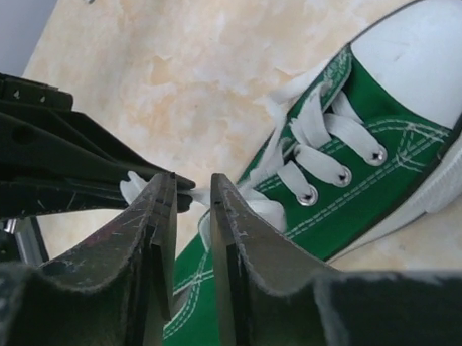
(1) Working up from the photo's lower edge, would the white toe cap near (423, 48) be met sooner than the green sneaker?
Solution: no
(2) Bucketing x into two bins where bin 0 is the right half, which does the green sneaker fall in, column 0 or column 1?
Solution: column 0
